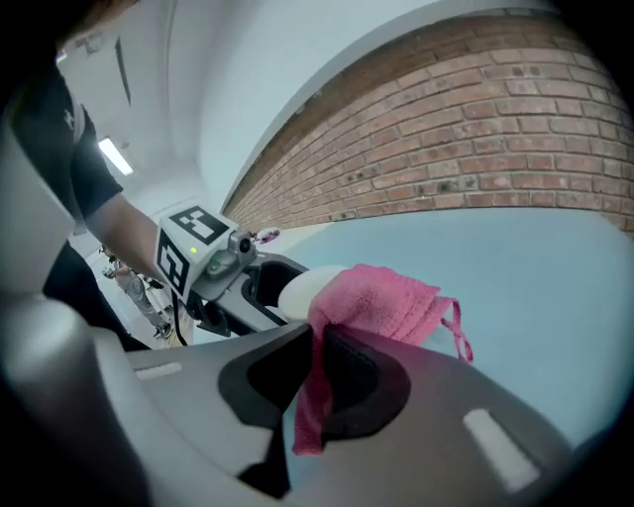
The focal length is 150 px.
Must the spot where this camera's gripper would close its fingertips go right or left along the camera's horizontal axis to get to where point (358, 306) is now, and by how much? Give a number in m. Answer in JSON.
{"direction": "right", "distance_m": 0.033}

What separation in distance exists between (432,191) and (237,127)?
137.8 cm

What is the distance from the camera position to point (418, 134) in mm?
391

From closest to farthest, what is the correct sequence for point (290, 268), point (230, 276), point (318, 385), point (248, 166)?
1. point (318, 385)
2. point (230, 276)
3. point (290, 268)
4. point (248, 166)

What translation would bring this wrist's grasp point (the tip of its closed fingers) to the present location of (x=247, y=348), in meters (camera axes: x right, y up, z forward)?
(-0.027, 0.008, -0.048)

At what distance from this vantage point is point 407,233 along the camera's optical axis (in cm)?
40.1

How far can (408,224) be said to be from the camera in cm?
45.7

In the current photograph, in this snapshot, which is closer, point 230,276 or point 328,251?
point 230,276

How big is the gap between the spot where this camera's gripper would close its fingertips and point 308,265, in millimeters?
326

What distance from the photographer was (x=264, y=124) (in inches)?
27.22

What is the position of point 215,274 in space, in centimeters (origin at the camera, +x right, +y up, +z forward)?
(-9.9, -2.2, 12.4)

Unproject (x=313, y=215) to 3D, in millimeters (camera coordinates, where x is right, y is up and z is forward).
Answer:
(-45, 246, 990)

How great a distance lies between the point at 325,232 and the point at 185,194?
390.9 centimetres

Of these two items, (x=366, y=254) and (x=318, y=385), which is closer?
(x=318, y=385)

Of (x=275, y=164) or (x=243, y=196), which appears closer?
(x=275, y=164)

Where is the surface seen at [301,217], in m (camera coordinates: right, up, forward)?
(-0.137, 0.257, 1.090)

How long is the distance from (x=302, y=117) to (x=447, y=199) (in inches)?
32.05

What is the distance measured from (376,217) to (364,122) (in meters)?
0.423

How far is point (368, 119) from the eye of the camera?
0.474 m

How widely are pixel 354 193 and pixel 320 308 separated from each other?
2.318 ft

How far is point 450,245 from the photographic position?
27.0cm

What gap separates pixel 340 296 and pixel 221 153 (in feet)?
6.526

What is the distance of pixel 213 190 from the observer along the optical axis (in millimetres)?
2212

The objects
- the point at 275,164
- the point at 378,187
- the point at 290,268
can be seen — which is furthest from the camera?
the point at 275,164

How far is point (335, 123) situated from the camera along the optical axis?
570mm

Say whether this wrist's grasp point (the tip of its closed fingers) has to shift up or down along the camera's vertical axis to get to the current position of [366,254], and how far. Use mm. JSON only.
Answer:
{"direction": "up", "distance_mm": 45}

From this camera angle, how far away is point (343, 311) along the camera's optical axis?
0.098m
